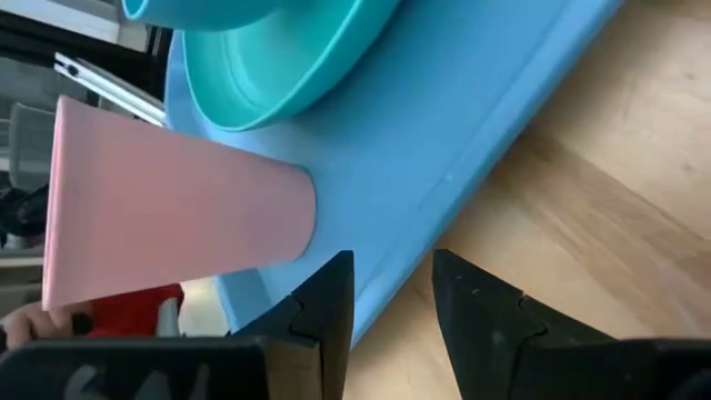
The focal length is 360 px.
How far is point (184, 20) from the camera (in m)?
0.17
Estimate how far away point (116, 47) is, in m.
0.40
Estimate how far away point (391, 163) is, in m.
0.15
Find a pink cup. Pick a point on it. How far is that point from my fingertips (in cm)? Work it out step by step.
Where the fingertips would meet: at (391, 263), depth ≈ 10.9 cm
Pink cup: at (179, 209), depth ≈ 13.9 cm
Forward = object depth − fingertip depth = 13.9 − 10.9 = 3.0 cm
Right of the fingertips ≈ -8.0 cm
Down from the fingertips ≈ -1.6 cm
Straight-line distance = √(forward² + right² + down²) = √(3.0² + (-8.0)² + (-1.6)²) = 8.7 cm
